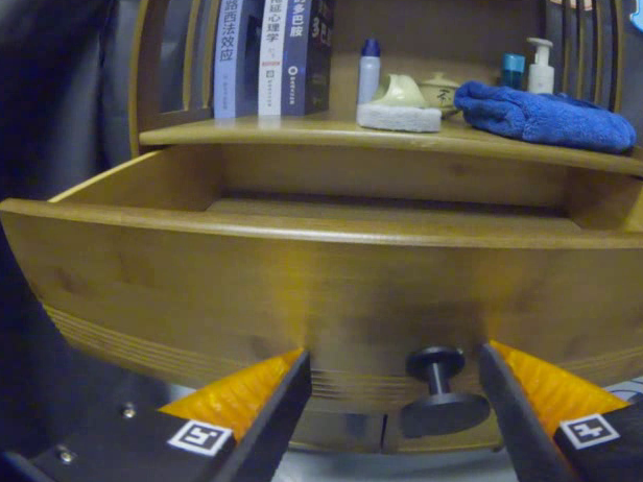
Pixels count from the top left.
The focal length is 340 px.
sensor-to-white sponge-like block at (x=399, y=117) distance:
276 millimeters.
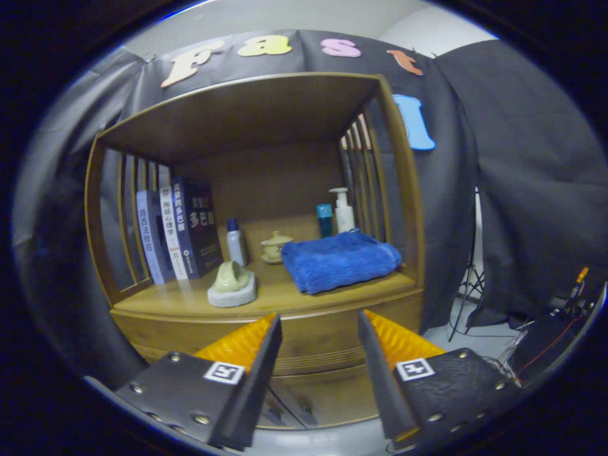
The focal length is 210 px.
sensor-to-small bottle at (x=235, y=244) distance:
495 millimeters.
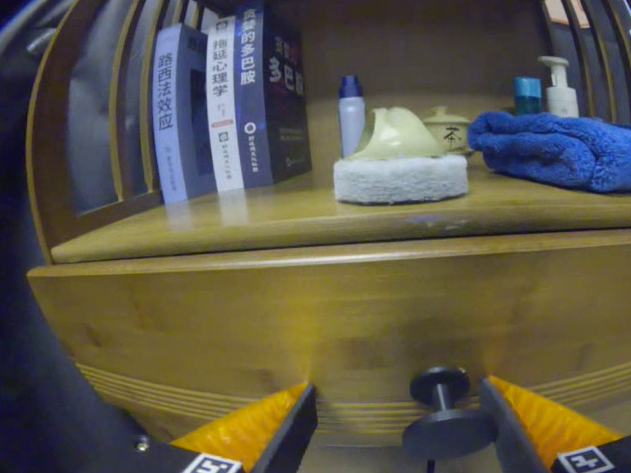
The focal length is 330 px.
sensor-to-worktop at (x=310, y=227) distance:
151 millimeters.
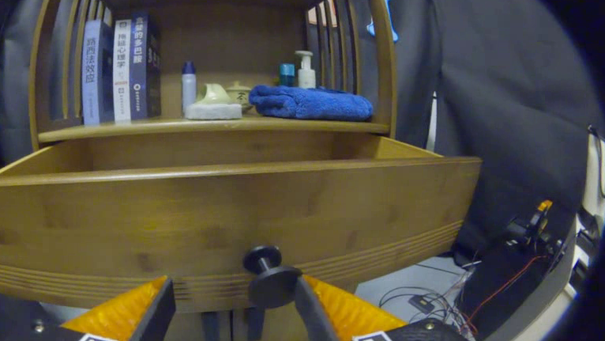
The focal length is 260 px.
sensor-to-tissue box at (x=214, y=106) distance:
327 millimeters.
